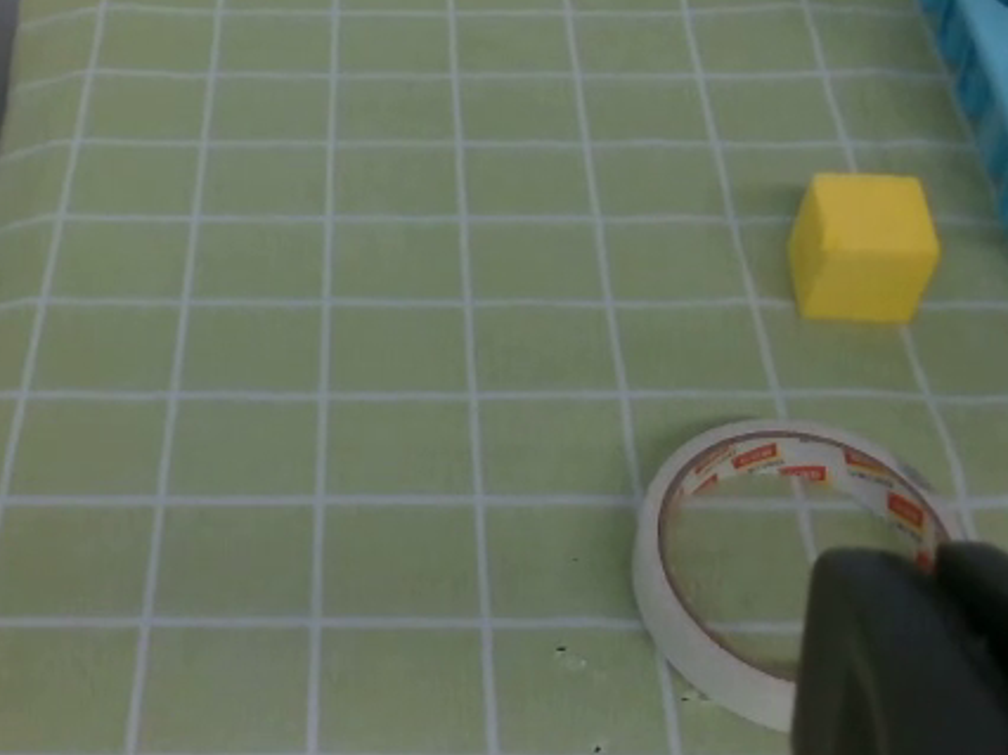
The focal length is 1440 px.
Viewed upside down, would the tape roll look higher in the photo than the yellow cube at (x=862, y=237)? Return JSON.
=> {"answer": "yes"}
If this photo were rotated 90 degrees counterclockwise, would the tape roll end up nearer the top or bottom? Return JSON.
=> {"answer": "top"}
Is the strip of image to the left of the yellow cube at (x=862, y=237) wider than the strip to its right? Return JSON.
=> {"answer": "yes"}
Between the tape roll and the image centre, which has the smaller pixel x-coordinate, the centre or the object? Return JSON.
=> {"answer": "the centre"}
